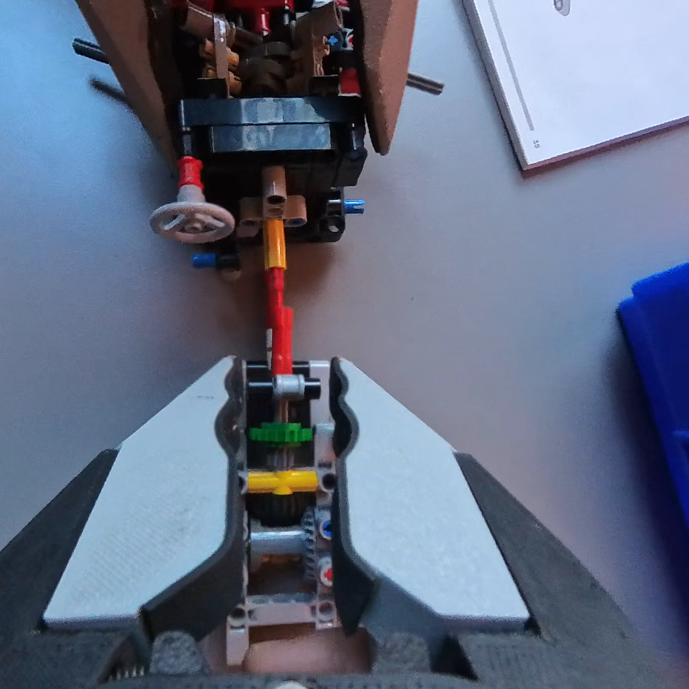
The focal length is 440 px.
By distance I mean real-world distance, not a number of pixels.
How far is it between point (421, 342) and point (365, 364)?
0.027 metres

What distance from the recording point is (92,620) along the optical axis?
54 mm

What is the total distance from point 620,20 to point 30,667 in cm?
31.2

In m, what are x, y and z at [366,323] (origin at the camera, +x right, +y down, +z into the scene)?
(0.007, -0.007, 0.190)

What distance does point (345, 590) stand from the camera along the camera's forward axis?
0.070 m

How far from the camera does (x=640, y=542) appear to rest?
213 mm

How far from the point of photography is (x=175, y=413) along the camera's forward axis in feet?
0.328

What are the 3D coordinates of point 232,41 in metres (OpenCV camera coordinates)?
(-0.039, -0.097, 0.156)

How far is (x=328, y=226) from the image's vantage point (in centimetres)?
17.2

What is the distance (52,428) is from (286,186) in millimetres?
118

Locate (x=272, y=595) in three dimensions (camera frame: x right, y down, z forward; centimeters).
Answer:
(-2.7, 9.2, 15.0)

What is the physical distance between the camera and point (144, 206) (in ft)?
0.558

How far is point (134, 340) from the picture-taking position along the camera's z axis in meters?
0.162

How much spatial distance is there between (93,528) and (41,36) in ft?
0.623

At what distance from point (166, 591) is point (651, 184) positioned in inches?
10.52

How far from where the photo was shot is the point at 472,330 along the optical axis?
20.3cm

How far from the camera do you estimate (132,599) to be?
57mm

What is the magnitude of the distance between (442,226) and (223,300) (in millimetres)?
99
